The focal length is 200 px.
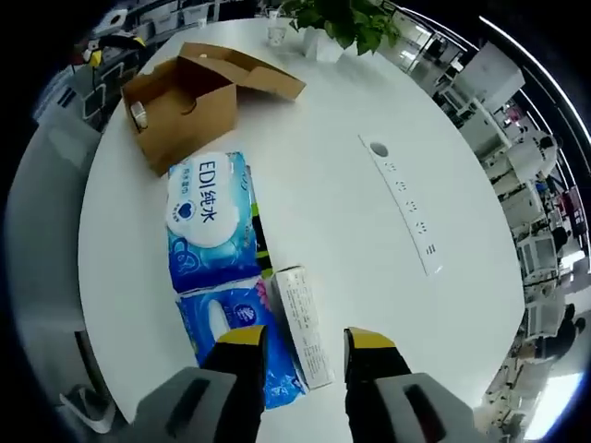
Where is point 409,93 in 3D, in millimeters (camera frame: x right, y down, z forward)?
(400, -559, 519)

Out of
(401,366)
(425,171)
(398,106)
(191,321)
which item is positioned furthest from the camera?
(398,106)

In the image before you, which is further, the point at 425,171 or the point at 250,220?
the point at 425,171

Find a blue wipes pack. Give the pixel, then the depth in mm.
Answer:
(211, 224), 158 mm

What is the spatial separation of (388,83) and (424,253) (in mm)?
633

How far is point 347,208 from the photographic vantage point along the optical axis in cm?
27.7

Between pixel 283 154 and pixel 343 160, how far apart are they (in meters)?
0.101

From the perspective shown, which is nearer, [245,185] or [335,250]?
[245,185]

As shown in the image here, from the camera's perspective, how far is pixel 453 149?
458mm

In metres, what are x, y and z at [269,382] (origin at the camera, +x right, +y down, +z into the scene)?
(-0.032, 0.128, 0.136)

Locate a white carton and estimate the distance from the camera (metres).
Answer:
[300, 323], 0.157 metres

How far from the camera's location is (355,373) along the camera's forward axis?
6.8 cm

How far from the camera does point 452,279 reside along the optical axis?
0.290 meters

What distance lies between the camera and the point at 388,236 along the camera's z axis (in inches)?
11.01

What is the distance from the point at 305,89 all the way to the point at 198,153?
0.288 m

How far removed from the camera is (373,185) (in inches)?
11.94

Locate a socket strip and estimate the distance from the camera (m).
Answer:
(402, 208), 0.304 m

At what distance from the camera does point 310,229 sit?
0.254 metres

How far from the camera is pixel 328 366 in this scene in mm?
150

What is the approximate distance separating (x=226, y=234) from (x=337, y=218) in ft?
0.517
